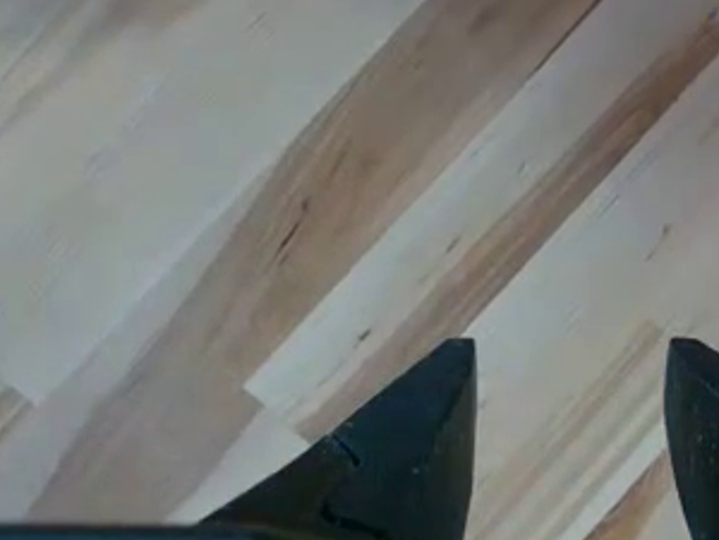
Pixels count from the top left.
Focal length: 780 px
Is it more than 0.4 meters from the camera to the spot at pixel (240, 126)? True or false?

false

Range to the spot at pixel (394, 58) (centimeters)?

26.5 centimeters

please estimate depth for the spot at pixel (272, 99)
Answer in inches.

10.5 inches

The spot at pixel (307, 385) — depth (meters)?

0.280 meters

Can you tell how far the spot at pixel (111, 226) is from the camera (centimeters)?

27.4 centimeters

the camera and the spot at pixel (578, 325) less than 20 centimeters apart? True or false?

false

